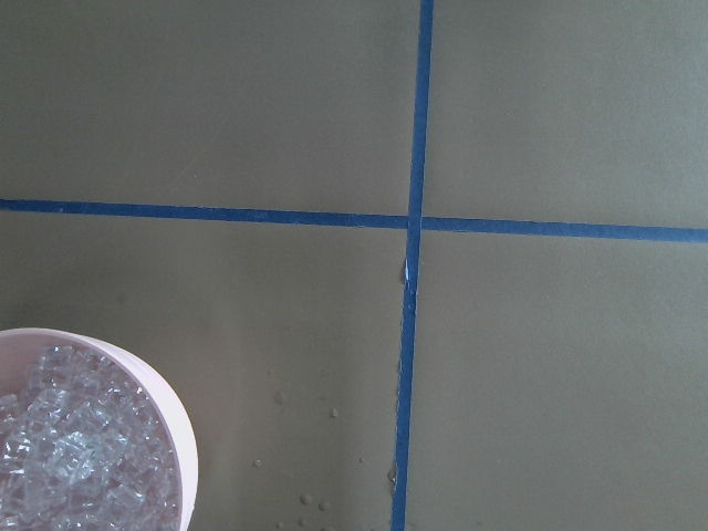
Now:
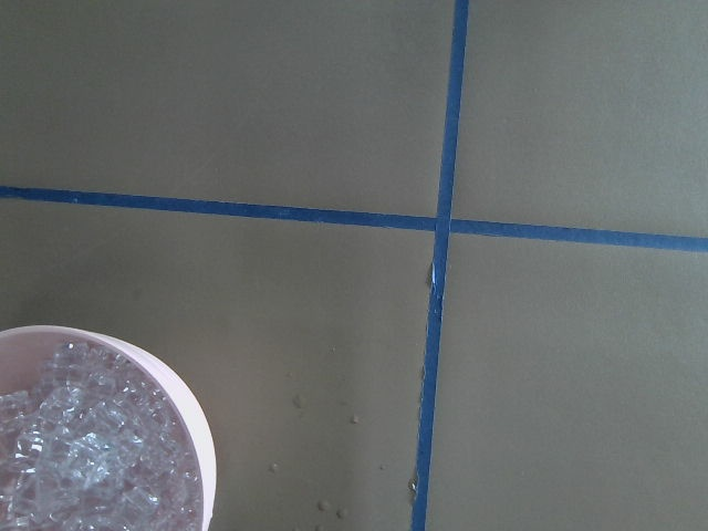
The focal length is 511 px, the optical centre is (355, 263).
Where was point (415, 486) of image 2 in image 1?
[394, 477]
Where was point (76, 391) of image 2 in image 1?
[63, 392]
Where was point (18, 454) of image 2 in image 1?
[6, 455]
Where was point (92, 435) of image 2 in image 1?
[77, 434]
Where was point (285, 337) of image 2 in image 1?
[265, 336]
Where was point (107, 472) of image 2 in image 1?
[92, 470]
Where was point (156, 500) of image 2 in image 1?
[141, 497]
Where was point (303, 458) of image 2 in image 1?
[285, 453]
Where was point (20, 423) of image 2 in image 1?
[9, 425]
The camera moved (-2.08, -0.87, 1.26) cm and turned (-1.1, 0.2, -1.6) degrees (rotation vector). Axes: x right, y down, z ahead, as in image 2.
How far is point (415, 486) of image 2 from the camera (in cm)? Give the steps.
Match in image 1: (394, 477)
Lens distortion: small
Without the rotation = (394, 477) rotated by (1.1, -0.2, 1.6) degrees = (386, 466)
Shift in x = 386 - 415 = -29 px
Pixels from centre = 386 - 355 = 31 px
Depth = (focal length · move right - pixels from centre · move ahead) / shift = (511 · (-2.08) - 31 · 1.26) / (-29) = (-1062.88 - 39.06) / (-29) = -1101.94 / (-29) = 38.0 cm
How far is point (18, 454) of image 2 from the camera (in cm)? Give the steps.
Match in image 1: (6, 455)
Lens distortion: small
Without the rotation = (6, 455) rotated by (1.1, -0.2, 1.6) degrees = (1, 435)
Shift in y = 435 - 454 = -19 px
Pixels from centre = 435 - 263 = 172 px
Depth = (focal length · move down - pixels from centre · move ahead) / shift = (511 · (-0.87) - 172 · 1.26) / (-19) = (-444.57 - 216.72) / (-19) = -661.29 / (-19) = 34.8 cm
